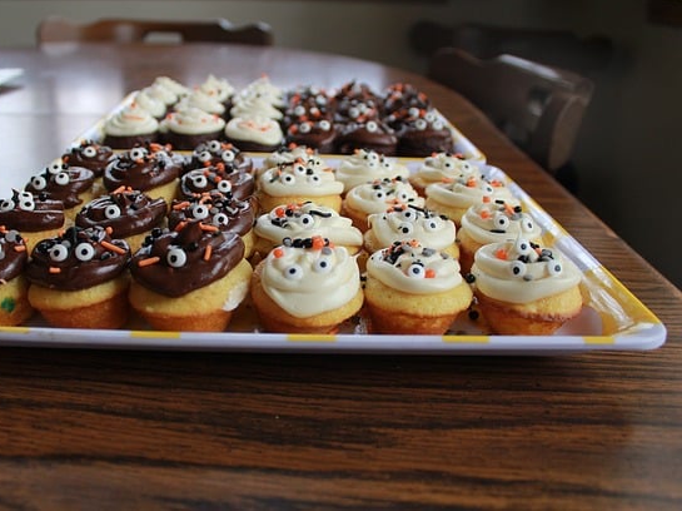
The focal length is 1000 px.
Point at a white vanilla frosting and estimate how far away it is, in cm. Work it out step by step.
Pixel: (522, 272)
Edges: (471, 268), (581, 276)
Apparent size = √((581 - 471)² + (276 - 268)²) = 110 px
Physical size ≈ 4.5 cm
Distance = focal length · physical size / apparent size = 1000 · 4.5 / 110 = 40.9 cm
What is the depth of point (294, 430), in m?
0.355
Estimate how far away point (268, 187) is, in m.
0.518
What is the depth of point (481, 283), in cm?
41.6
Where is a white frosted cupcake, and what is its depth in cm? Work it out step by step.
Pixel: (304, 227)
Edges: (254, 226), (361, 232)
Apparent size = √((361 - 254)² + (232 - 226)²) = 107 px
Physical size ≈ 4.9 cm
Distance = focal length · physical size / apparent size = 1000 · 4.9 / 107 = 45.8 cm
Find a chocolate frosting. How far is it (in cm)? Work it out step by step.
Pixel: (185, 258)
Edges: (132, 271), (244, 246)
Apparent size = √((244 - 132)² + (271 - 246)²) = 115 px
Physical size ≈ 4.7 cm
Distance = focal length · physical size / apparent size = 1000 · 4.7 / 115 = 40.9 cm
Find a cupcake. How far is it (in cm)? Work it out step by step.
Pixel: (189, 278)
Edges: (129, 296), (247, 261)
Apparent size = √((247 - 129)² + (296 - 261)²) = 123 px
Physical size ≈ 5.0 cm
Distance = focal length · physical size / apparent size = 1000 · 5.0 / 123 = 40.7 cm
